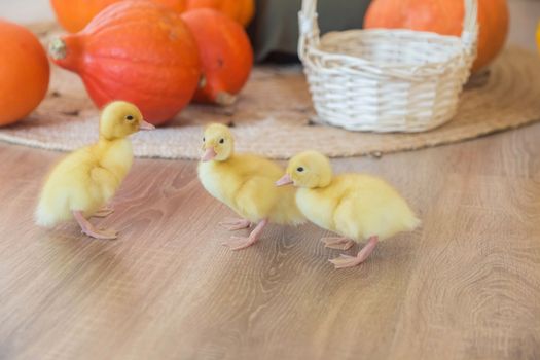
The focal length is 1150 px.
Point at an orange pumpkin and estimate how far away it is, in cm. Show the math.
Pixel: (220, 56)
Edges: (211, 9), (228, 104)
Apparent size = sqrt((228 - 211)^2 + (104 - 9)^2) = 97 px
Physical size: about 11.7 cm
Distance = focal length * physical size / apparent size = 1150 * 11.7 / 97 = 138.7 cm
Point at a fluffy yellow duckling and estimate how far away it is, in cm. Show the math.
Pixel: (347, 205)
Edges: (287, 169), (409, 230)
Apparent size = sqrt((409 - 287)^2 + (230 - 169)^2) = 136 px
Physical size: about 11.6 cm
Distance = focal length * physical size / apparent size = 1150 * 11.6 / 136 = 98.1 cm
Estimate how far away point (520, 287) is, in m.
0.954
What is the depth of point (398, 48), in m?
1.424
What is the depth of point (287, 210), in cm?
101.7
